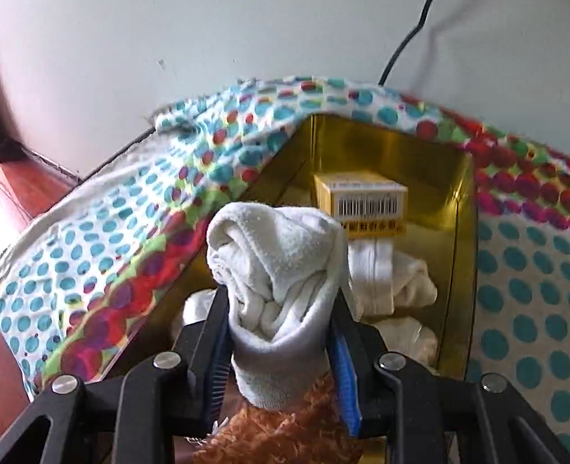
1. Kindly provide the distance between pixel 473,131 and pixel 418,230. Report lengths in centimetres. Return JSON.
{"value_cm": 16.5}
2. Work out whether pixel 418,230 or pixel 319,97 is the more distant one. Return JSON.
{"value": "pixel 319,97"}
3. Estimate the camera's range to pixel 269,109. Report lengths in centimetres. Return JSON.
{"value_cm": 36.5}
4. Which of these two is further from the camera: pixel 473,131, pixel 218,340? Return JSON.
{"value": "pixel 473,131"}
